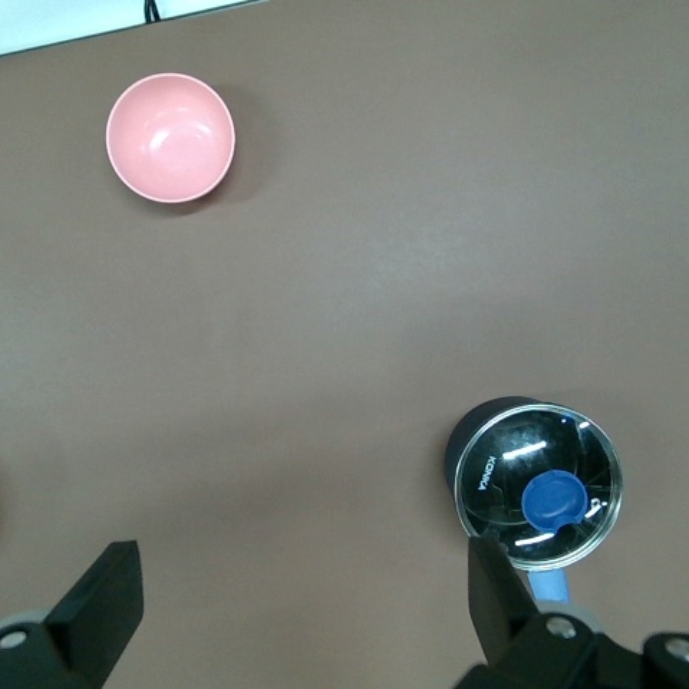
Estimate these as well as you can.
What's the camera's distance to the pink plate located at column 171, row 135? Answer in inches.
roughly 24.6 inches
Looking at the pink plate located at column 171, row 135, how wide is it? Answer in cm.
roughly 13.7 centimeters
